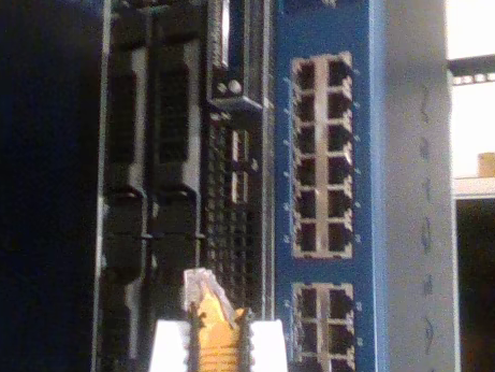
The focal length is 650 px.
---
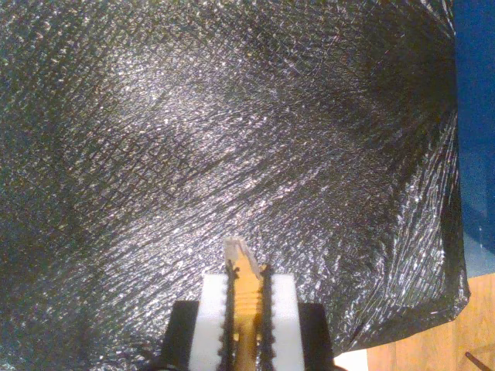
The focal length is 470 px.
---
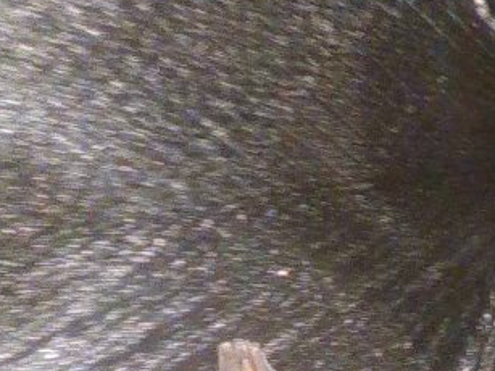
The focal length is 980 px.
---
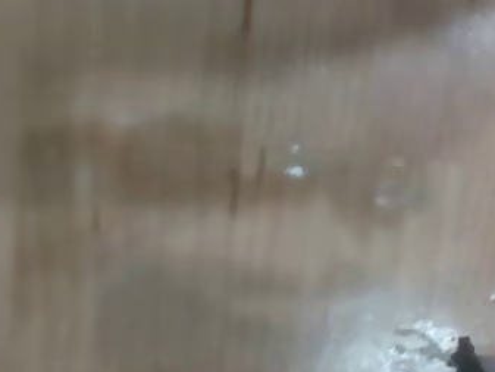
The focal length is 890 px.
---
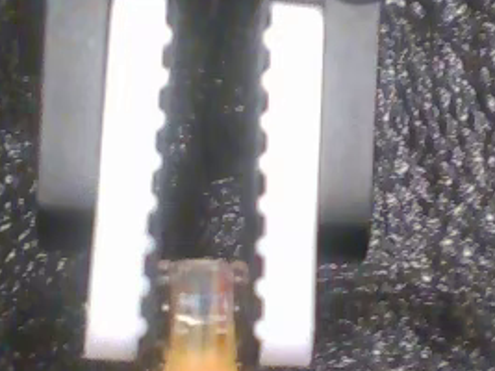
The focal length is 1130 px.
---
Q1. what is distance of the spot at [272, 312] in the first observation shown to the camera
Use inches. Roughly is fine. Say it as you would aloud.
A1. eleven inches

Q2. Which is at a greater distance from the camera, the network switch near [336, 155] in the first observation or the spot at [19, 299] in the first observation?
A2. the spot at [19, 299] in the first observation

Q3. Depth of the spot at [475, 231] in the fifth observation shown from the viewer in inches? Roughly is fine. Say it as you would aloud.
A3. eighteen inches

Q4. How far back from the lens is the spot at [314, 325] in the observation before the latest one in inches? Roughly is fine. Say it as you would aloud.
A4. seven inches

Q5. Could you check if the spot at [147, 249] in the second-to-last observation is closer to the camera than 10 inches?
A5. yes

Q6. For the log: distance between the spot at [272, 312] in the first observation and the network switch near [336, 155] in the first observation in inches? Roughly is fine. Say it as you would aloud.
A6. three inches

